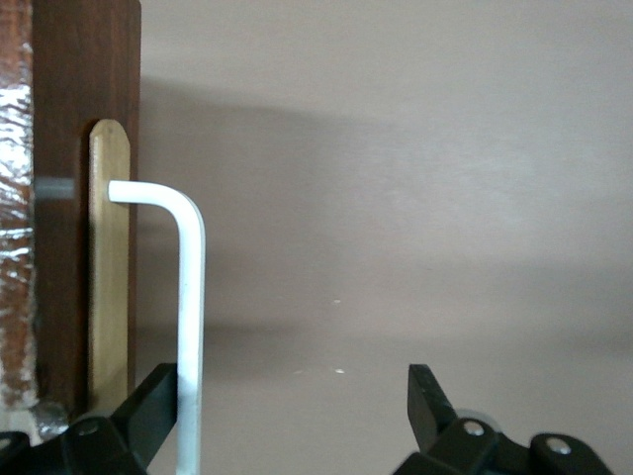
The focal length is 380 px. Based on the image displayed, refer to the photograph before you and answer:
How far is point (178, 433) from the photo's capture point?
142 millimetres

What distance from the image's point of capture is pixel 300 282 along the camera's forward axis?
29.1 cm

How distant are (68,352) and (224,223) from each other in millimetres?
168

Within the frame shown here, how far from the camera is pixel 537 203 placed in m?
0.303

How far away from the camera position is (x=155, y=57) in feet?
0.890

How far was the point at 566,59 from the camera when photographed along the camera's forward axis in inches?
11.72

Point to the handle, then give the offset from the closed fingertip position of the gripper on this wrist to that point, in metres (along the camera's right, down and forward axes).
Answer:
(189, 297), offset (-0.036, -0.042, -0.028)

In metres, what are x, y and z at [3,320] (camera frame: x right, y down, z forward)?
(-0.088, 0.022, 0.105)

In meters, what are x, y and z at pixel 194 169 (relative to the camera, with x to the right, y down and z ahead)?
(-0.091, -0.053, 0.279)

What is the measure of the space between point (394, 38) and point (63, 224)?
10.24 inches

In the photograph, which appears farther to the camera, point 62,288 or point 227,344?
point 227,344

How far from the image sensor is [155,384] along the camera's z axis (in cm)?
13.2

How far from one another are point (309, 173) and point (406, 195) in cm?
7.7

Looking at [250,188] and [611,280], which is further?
[611,280]

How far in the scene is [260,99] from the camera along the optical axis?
0.919 feet

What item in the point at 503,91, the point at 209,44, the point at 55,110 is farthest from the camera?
the point at 503,91

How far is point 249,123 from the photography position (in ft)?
0.920

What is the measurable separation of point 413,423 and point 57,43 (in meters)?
0.173
